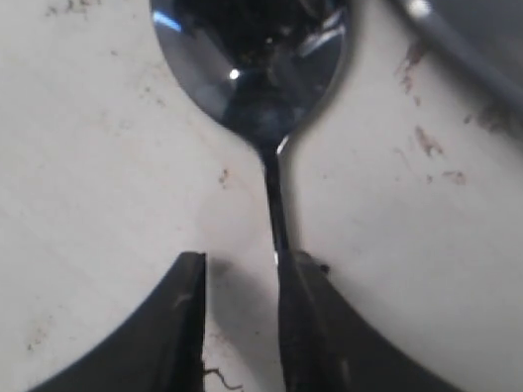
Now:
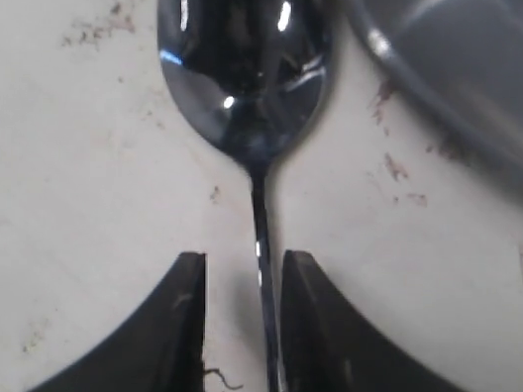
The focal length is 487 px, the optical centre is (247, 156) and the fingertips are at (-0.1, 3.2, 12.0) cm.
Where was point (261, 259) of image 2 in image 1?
[277, 245]
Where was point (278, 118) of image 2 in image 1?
[292, 89]
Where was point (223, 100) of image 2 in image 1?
[228, 71]
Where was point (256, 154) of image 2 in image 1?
[267, 132]
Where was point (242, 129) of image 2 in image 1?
[250, 103]
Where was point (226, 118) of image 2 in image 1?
[232, 91]
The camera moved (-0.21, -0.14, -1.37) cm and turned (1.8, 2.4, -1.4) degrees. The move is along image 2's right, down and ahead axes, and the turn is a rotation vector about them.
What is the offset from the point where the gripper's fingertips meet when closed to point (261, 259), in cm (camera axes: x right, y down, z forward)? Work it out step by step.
Same point in image 1: (277, 245)
Lens distortion: small
With the camera's turn undone = (277, 245) rotated by (-1.8, -2.4, 1.4) degrees = (254, 261)
Shift in x = 254 − 261 = -7 px, too small to triangulate
Depth ≈ 13.3 cm
Right of the camera = (x − centre x) × depth / focal length = (261 − 247) × 13.3 / 487 = 0.4 cm
Down from the camera = (y − centre y) × depth / focal length = (259 − 156) × 13.3 / 487 = 2.8 cm
From the fingertips = (right, down, depth) − fingertips = (0.4, 2.8, 13.3) − (-0.1, 3.2, 12.0) = (0.5, -0.4, 1.3) cm
Between the fingers? maybe
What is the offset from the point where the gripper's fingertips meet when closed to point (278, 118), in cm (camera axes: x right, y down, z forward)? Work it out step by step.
Same point in image 1: (292, 89)
Lens distortion: small
With the camera's turn undone = (292, 89) rotated by (-1.8, -2.4, 1.4) degrees = (273, 106)
Shift in y = 106 − 118 = -12 px
Pixels from centre = 106 − 156 = -50 px
Depth = (focal length × move down − pixels from centre × move ahead) / shift = (487 × (-0.14) − (-50) × (-1.37)) / (-12) = (-68.18 − 68.5) / (-12) = -136.68 / (-12) = 11.4 cm
Right of the camera = (x − centre x) × depth / focal length = (278 − 247) × 11.4 / 487 = 0.7 cm
Down from the camera = (y − centre y) × depth / focal length = (118 − 156) × 11.4 / 487 = -0.9 cm
From the fingertips = (right, down, depth) − fingertips = (0.7, -0.9, 11.4) − (-0.1, 3.2, 12.0) = (0.8, -4.1, -0.6) cm
Between the fingers? no
